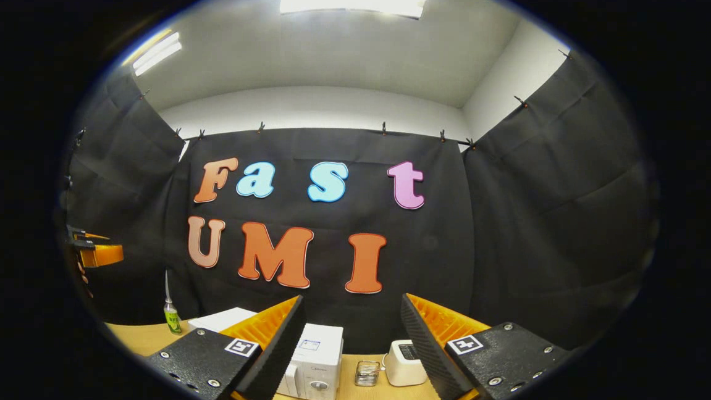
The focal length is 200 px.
Query: So which is further, the surface at (257, 81) or the flat white box at (220, 318)?
Result: surface at (257, 81)
Query: Give me the depth of the surface at (328, 161). (Unit: meters) Number only.
Result: 0.98
Query: What's the camera's distance to the surface at (378, 110) in meters? Number only.
Result: 2.01
Query: Give the 3D distance separating the surface at (378, 110) and the flat white box at (220, 318). (Unit: meters) Number only.
Result: 2.36
Query: Depth reading at the surface at (325, 68) in meters? Number only.
Result: 1.83
Query: Determine the distance from the surface at (328, 161) to the surface at (380, 68). (Unit: meters) Number only.
Result: 1.77
Query: Answer this for the image: the surface at (380, 68) closer to the camera than the surface at (509, 150)? True or false?
Result: false
